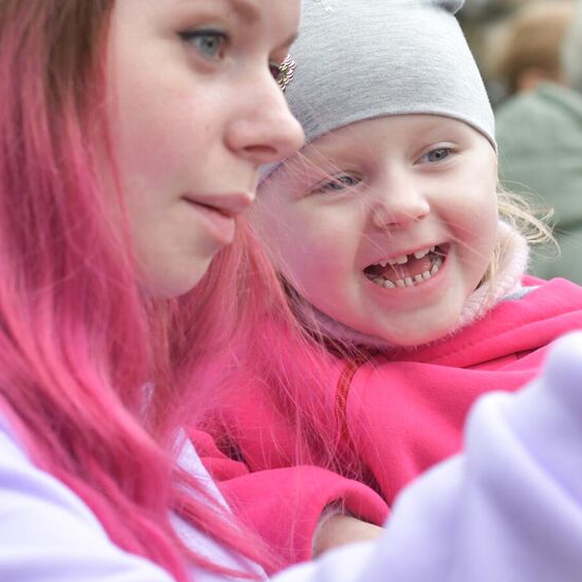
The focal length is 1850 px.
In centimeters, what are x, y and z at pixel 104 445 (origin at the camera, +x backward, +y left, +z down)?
(-128, 13, 11)

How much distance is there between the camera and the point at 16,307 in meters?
1.28

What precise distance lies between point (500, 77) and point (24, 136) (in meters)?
3.99

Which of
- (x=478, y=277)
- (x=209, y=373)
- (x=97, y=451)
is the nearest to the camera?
(x=97, y=451)

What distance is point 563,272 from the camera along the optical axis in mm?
3489

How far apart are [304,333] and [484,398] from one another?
2.42ft

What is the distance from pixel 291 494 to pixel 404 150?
40 cm

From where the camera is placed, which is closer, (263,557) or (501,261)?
(263,557)

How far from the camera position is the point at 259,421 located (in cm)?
174

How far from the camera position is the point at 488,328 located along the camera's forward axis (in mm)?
1846

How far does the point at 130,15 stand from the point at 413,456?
597 millimetres

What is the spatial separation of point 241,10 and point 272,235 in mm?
528

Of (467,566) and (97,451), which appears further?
(97,451)

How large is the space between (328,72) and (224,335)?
1.12 feet

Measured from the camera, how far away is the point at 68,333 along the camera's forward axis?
1.30 metres

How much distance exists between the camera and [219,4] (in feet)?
4.25

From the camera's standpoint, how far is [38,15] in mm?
1294

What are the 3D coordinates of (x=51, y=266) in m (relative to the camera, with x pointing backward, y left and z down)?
(-1.31, 0.17, -0.02)

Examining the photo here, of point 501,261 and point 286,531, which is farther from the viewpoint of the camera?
point 501,261

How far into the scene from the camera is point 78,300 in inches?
51.7

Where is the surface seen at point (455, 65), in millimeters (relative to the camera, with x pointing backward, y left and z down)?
(-1867, -166, -228)

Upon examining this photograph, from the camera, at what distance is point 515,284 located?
1.92 meters

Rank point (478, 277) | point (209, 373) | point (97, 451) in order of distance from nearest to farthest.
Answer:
point (97, 451) < point (209, 373) < point (478, 277)
